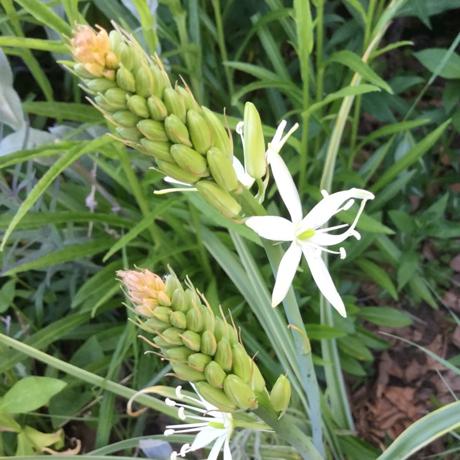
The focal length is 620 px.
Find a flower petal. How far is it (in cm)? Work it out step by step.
Position in the image: (330, 207)
Edges: (297, 230), (366, 190)
Size in the image = sqrt((366 - 297)^2 + (230 - 190)^2) = 80 px
Real size: about 2.4 cm
Distance from the camera = focal length * real size / size in the image = 620 * 2.4 / 80 = 18.6 cm
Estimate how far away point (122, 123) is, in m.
0.156
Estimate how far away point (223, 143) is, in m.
0.167
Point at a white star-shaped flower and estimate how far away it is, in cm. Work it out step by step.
Position in the image: (306, 233)
Edges: (275, 151), (340, 314)
Size in the image = sqrt((340 - 275)^2 + (314 - 151)^2) = 175 px
Real size: about 5.2 cm
Distance from the camera = focal length * real size / size in the image = 620 * 5.2 / 175 = 18.4 cm
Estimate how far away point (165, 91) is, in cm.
15.6
